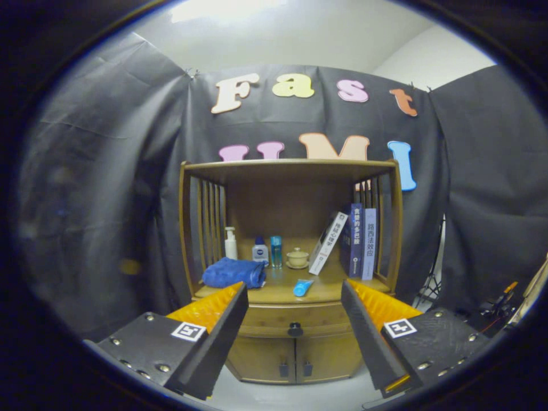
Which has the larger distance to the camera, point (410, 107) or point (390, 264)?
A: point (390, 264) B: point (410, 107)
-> B
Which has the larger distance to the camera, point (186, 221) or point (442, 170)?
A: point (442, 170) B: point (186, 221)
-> A
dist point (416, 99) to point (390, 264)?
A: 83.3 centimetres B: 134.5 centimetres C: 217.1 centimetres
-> B
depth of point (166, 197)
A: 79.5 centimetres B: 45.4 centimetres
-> A
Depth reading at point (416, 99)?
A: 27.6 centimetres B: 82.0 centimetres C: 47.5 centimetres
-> B
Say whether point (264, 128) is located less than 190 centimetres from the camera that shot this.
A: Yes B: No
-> A
